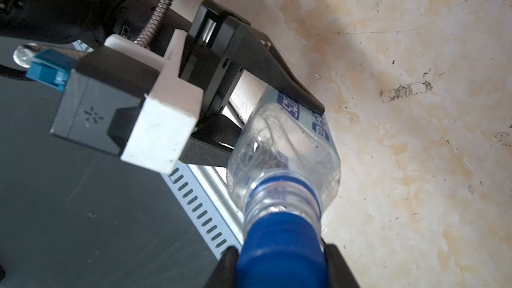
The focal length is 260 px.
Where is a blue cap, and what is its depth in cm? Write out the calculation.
Position in the image: (280, 261)
Edge pixels: (237, 267), (326, 267)
Span in the image = 326 - 237 = 89 px
Real span: about 2.6 cm
Depth = focal length * real span / span in the image = 260 * 2.6 / 89 = 7.6 cm
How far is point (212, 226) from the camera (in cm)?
35.2
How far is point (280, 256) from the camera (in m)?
0.075
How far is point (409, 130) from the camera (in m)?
0.307
